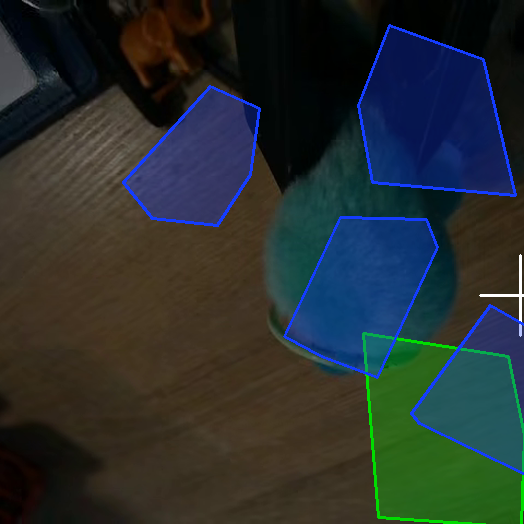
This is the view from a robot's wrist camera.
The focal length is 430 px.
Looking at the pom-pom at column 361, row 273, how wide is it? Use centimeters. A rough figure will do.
4 centimetres
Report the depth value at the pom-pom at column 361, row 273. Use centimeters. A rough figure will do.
8 centimetres
